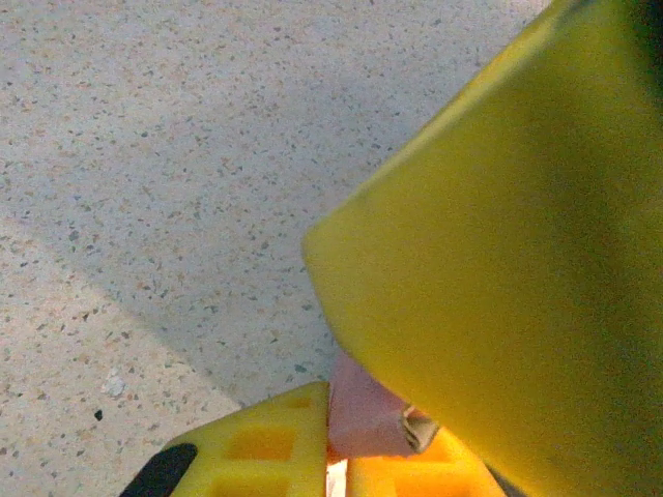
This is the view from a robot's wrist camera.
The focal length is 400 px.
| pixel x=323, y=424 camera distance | 7.5 centimetres |
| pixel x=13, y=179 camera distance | 19.0 centimetres |
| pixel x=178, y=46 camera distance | 23.8 centimetres |
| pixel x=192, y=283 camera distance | 17.7 centimetres |
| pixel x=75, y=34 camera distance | 23.3 centimetres |
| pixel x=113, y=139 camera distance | 20.5 centimetres |
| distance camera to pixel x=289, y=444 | 6.1 centimetres |
